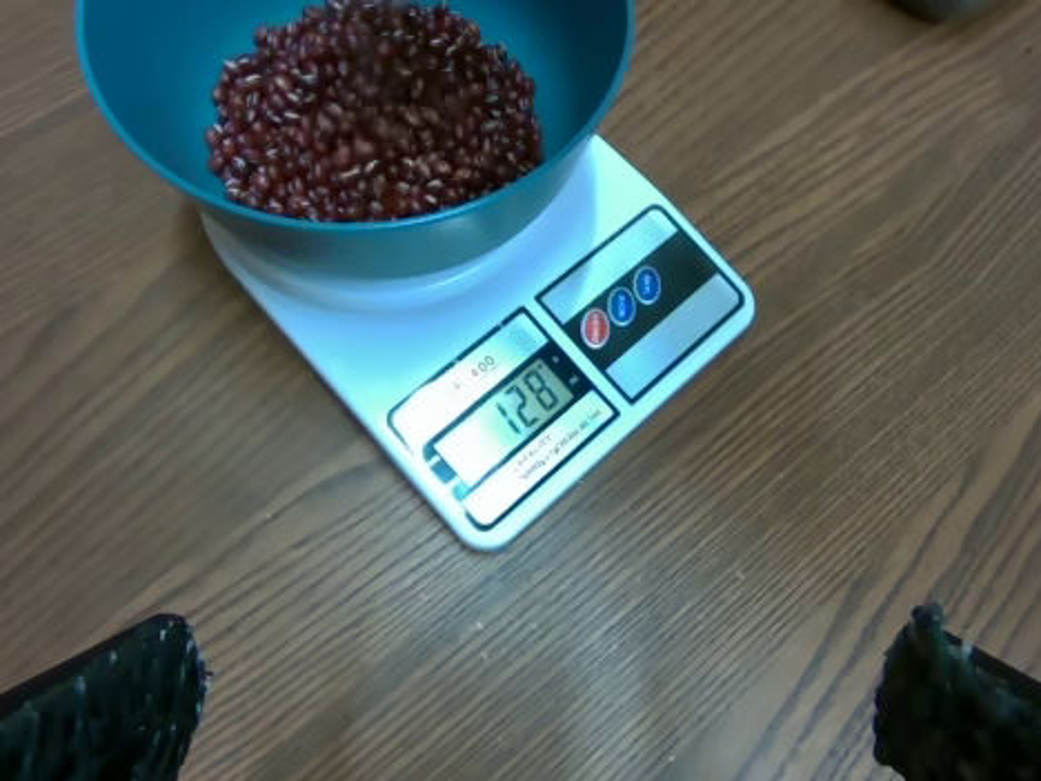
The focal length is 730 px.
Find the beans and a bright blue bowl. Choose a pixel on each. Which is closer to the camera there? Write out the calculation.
Beans: at (374, 112), depth ≈ 25.8 cm
Bright blue bowl: at (586, 134), depth ≈ 20.7 cm
Comparison: 20.7 < 25.8
Closer: bright blue bowl
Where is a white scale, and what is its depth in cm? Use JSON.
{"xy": [374, 334], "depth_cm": 26.8}
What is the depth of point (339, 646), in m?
0.252
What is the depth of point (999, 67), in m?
0.365
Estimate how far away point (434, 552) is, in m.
0.265
